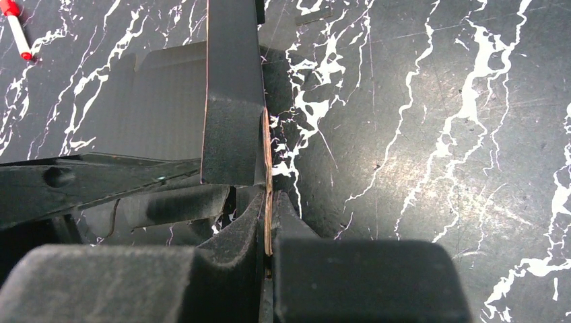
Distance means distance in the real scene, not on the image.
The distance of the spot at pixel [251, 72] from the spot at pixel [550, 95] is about 177 millimeters.
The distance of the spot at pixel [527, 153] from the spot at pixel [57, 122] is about 415 millimeters.
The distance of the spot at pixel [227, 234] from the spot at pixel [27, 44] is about 426 millimeters.
